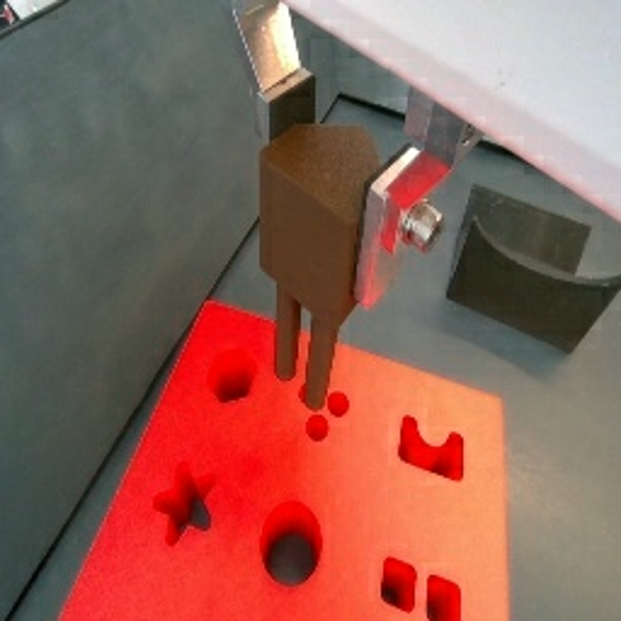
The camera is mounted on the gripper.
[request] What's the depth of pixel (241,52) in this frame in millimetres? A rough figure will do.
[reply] 123
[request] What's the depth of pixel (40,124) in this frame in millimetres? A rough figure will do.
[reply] 279
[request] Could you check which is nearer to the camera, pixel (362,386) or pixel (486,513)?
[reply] pixel (486,513)
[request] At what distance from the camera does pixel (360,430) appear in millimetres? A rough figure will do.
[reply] 255
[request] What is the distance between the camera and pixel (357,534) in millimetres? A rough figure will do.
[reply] 223
